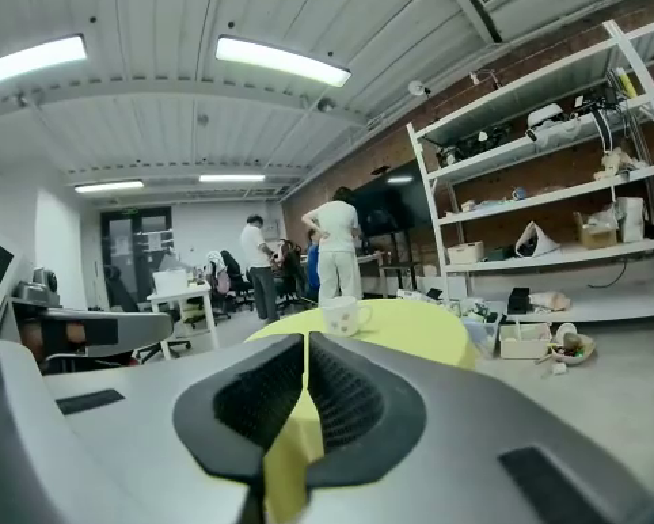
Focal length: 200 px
Q1. What distance separates the cup at (343,316) from the camera?
A1. 0.55 metres

Q2. Tell me the distance from the camera to pixel (467,80).
A2. 1.70 metres

Q3. So how far away from us is pixel (392,274) in this picture?
A3. 3.29 metres

Q4. Out of pixel (402,118) and pixel (229,323), which one is the farther away?
A4. pixel (229,323)

